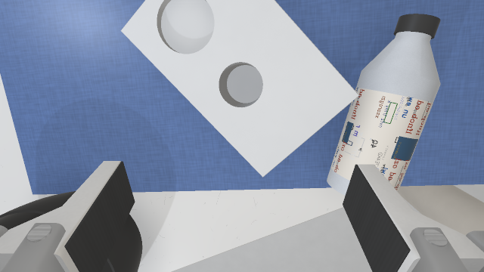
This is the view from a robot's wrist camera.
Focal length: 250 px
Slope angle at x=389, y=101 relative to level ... 25 degrees
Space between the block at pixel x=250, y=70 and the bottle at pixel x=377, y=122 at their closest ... 0.6 centimeters
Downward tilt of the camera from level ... 76 degrees
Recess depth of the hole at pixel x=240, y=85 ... 4.1 centimeters
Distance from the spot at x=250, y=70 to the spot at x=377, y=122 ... 12.3 centimeters
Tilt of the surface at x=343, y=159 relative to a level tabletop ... 65 degrees
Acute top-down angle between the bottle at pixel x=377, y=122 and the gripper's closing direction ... 79 degrees
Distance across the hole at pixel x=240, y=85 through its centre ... 3.7 centimeters
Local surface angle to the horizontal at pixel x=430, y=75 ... 36 degrees
